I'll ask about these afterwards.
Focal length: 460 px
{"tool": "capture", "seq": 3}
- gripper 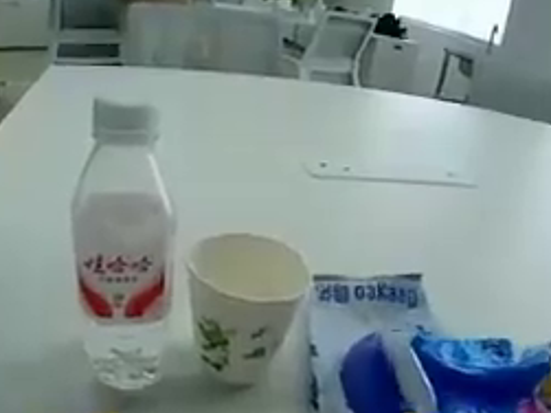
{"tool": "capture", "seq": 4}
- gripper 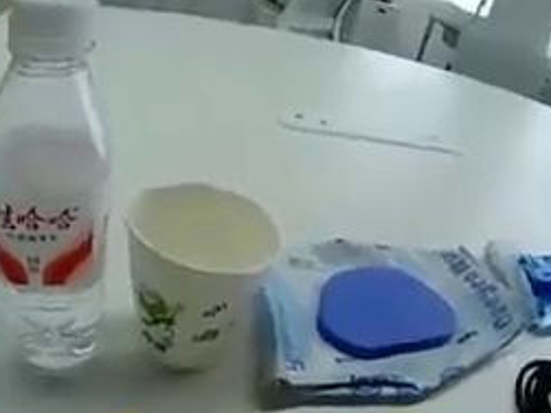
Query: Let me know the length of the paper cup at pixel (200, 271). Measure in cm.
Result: 9.7 cm.
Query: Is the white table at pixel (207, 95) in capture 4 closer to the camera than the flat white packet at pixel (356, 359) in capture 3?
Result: No.
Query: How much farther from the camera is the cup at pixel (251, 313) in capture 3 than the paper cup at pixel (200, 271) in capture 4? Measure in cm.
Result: 5.9 cm.
